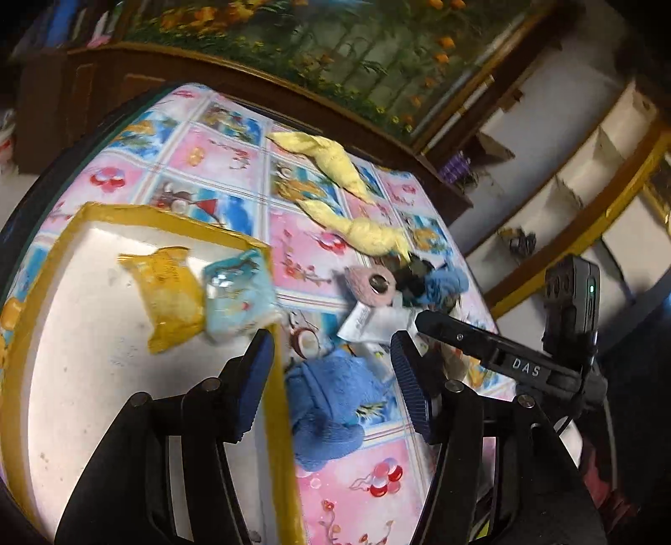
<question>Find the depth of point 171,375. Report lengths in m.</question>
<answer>That's 0.149 meters.</answer>
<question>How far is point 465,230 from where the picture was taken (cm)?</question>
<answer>About 168.0 centimeters from the camera.</answer>
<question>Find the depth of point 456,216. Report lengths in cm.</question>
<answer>That's 170.5 centimeters.</answer>
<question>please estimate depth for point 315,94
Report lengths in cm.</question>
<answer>It's roughly 102.7 centimeters from the lens.</answer>
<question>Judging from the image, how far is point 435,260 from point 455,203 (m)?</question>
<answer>Estimated: 1.339 meters.</answer>
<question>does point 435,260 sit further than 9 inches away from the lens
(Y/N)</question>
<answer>Y</answer>
